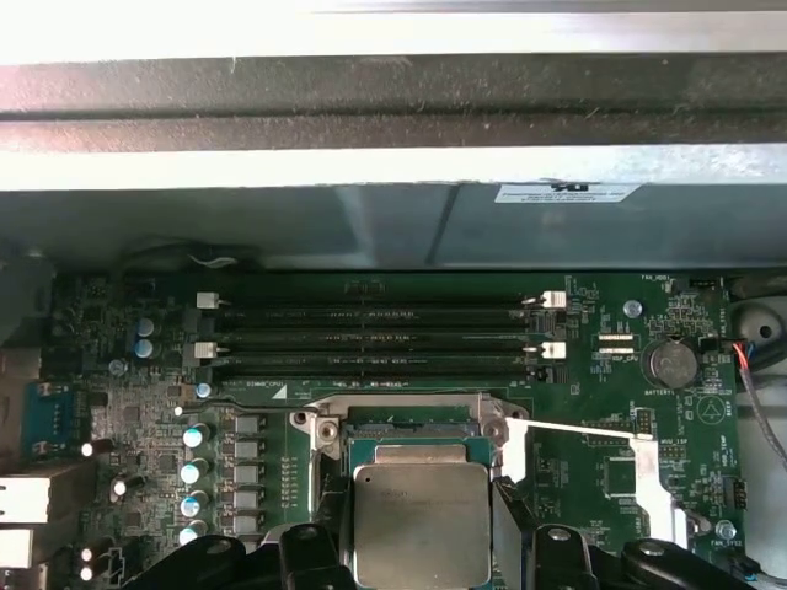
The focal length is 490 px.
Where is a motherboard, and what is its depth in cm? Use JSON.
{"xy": [198, 380], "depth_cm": 20.1}
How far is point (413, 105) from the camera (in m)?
0.067
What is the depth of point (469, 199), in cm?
11.6
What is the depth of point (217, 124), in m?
0.068
